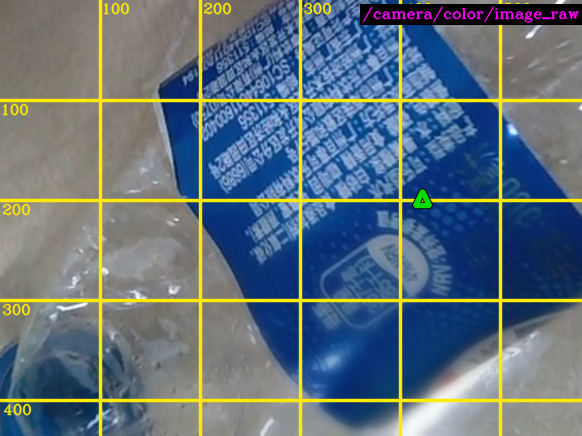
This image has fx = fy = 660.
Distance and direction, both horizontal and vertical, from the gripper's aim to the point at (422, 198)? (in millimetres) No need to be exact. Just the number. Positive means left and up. (-12, +32)
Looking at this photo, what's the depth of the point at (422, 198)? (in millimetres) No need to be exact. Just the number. 78
